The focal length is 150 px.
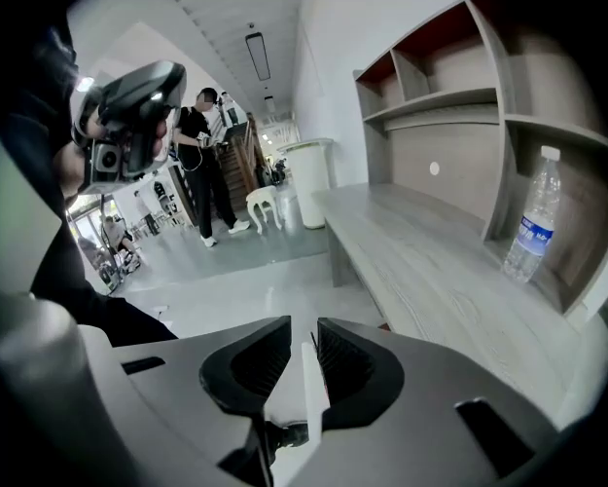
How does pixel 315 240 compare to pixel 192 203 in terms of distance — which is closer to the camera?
pixel 315 240

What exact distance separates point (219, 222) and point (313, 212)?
169.8 cm

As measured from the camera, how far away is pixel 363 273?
23.8 centimetres

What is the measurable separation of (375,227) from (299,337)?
823 mm

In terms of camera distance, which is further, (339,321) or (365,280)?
(365,280)

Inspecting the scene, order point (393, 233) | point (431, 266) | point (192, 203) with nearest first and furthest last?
point (431, 266)
point (393, 233)
point (192, 203)

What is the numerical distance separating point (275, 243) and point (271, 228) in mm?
344

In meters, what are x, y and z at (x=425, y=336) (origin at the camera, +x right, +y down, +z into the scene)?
(0.144, 0.110, 0.126)

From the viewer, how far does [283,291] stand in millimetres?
1131

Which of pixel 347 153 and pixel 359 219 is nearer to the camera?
pixel 359 219

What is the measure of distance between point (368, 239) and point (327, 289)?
86.8 cm

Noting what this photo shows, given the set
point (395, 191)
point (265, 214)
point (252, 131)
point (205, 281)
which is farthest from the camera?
point (252, 131)

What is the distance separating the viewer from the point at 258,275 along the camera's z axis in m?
1.088

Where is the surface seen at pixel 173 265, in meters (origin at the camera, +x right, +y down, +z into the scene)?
(-1.406, 0.236, 1.272)

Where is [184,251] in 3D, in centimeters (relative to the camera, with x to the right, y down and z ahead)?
(-146.7, 10.1, 151.1)

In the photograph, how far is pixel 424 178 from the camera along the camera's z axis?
1.550 ft

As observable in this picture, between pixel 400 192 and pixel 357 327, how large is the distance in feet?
2.186

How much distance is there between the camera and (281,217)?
70.79 inches

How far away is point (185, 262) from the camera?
50.52 inches

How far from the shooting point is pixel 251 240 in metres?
1.429

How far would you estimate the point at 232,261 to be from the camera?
116.9cm

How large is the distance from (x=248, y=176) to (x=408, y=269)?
259.1 cm

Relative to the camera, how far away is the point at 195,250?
4.820 ft
